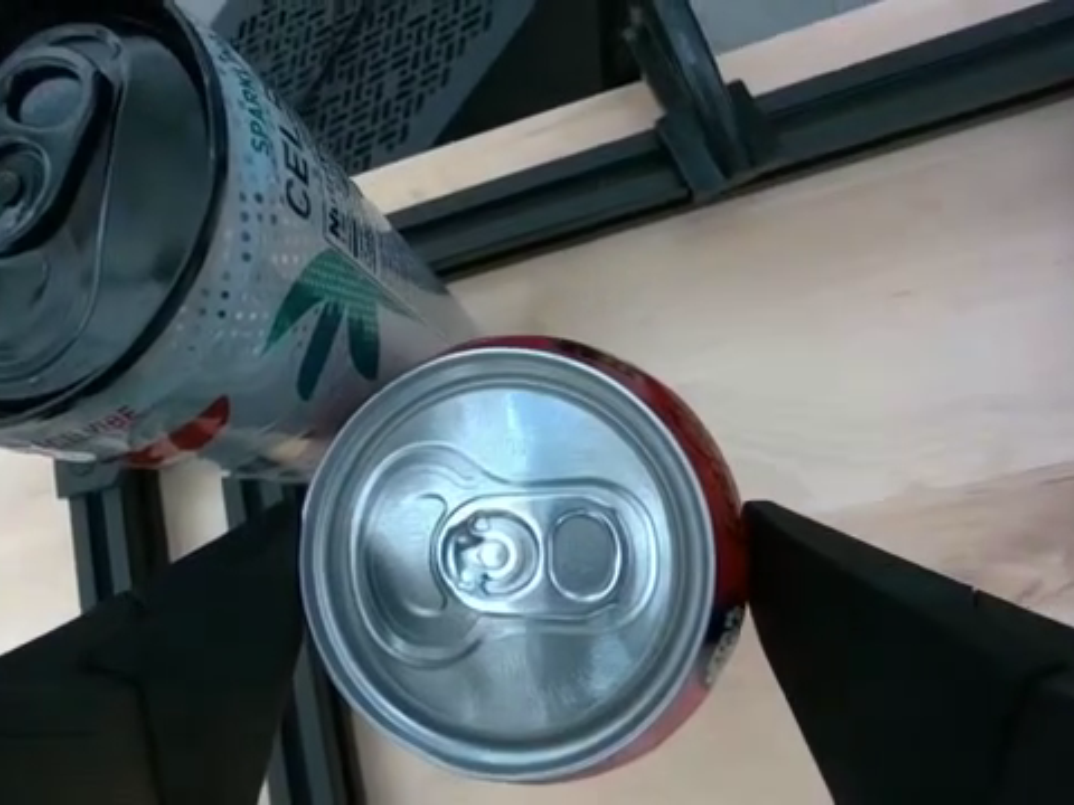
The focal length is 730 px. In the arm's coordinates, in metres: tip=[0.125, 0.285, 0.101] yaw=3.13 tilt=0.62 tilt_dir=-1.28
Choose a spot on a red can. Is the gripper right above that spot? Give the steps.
Red can: pixel (500, 593)
Going straight down, the gripper lands at: (527, 536)
Gap right in the image ≈ -0.001 m
Gap up in the image ≈ -0.008 m
Image right, in the arm's axes = (cos(yaw), sin(yaw)) = (cos(3.13), sin(3.13)) = (-1.000, 0.012)
Image up, in the arm's axes = (-sin(yaw), cos(yaw)) = (-0.012, -1.000)
Move = gap right * image right + gap up * image up = -0.001 * (-1.000, 0.012) + (-0.008) * (-0.012, -1.000) = (0.001, 0.008) m
Goal = tip + move = (0.125, 0.285) + (0.001, 0.008) = (0.126, 0.293) m
Length of the move = sqrt(0.001^2 + 0.008^2) = 0.008 m
Lined up (within 0.02 m)? 0.008 < 0.02, so yes
